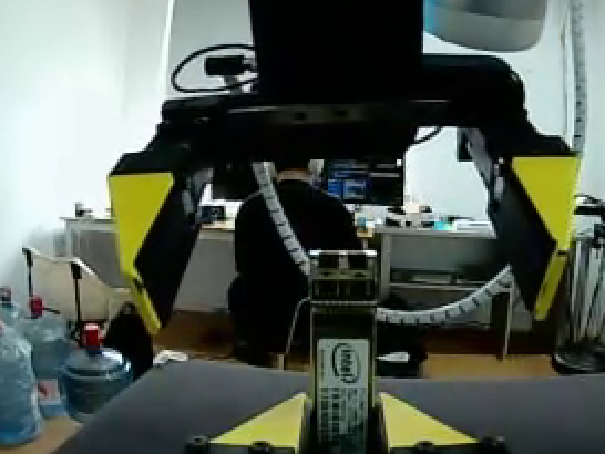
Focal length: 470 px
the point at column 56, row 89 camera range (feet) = 8
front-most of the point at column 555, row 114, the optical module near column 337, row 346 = optical module near column 337, row 346
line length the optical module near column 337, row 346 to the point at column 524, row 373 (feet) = 8
